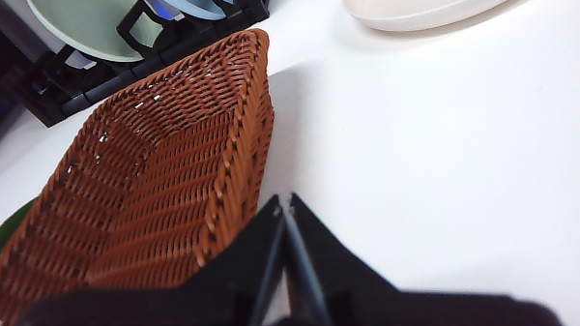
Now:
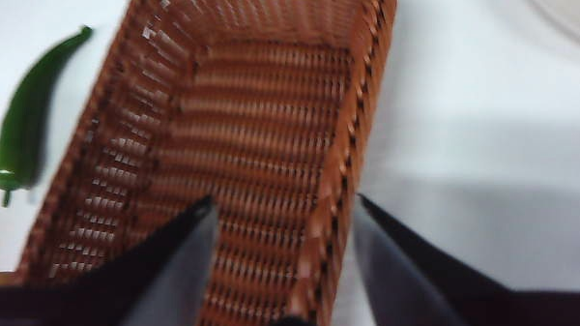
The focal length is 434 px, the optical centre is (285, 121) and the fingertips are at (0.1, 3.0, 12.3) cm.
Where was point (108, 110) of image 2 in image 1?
[63, 190]
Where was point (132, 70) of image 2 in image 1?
[88, 162]
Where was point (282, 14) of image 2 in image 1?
[203, 95]
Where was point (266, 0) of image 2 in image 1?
[189, 87]
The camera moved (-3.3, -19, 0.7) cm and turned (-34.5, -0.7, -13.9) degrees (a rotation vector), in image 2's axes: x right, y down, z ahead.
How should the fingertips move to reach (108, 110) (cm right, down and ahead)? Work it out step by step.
Same point in image 1: (63, 190)
Lens distortion: small
With the camera's turn undone = (63, 190) rotated by (34.5, 0.7, 13.9) degrees = (64, -149)
Disparity in y = -149 - 110 = -259 px
Pixels from centre = -149 - 121 = -270 px
Depth = (focal length * move down - pixels from centre * move ahead) / disparity = (434 * (-19) - (-270) * 0.7) / (-259) = (-8246 - (-189)) / (-259) = -8057 / (-259) = 31.1 cm
Right of the camera: about -12.5 cm
Down from the camera: about -0.8 cm
From the fingertips = (right, down, depth) - fingertips = (-12.5, -0.8, 31.1) - (0.1, 3.0, 12.3) = (-12.6, -3.8, 18.8) cm
Between the fingers? no
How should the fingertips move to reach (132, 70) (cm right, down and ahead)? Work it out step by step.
Same point in image 1: (88, 162)
Lens distortion: small
With the camera's turn undone = (88, 162) rotated by (34.5, 0.7, 13.9) degrees = (91, -179)
Disparity in y = -179 - 70 = -249 px
Pixels from centre = -179 - 121 = -300 px
Depth = (focal length * move down - pixels from centre * move ahead) / disparity = (434 * (-19) - (-300) * 0.7) / (-249) = (-8246 - (-210)) / (-249) = -8036 / (-249) = 32.3 cm
Right of the camera = (x - centre x) * depth / focal length = (132 - 285) * 32.3 / 434 = -11.4 cm
Down from the camera = (y - centre y) * depth / focal length = (70 - 121) * 32.3 / 434 = -3.8 cm
From the fingertips = (right, down, depth) - fingertips = (-11.4, -3.8, 32.3) - (0.1, 3.0, 12.3) = (-11.5, -6.8, 20.0) cm
Between the fingers? no
